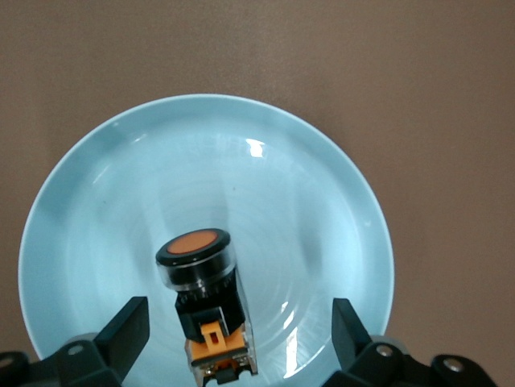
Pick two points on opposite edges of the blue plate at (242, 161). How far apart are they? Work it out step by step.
Real size ≈ 18.0 cm
Edge pixels: (22, 241), (390, 241)
Apparent size = 390 - 22 = 368 px
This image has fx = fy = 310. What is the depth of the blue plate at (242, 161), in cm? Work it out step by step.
Depth = focal length × real size / apparent size = 310 × 18.0 / 368 = 15.2 cm
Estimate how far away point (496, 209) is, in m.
0.181
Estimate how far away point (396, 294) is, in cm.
18.3
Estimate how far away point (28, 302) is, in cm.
15.3
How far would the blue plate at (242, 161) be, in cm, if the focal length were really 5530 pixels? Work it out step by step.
Depth = focal length × real size / apparent size = 5530 × 18.0 / 368 = 270.5 cm
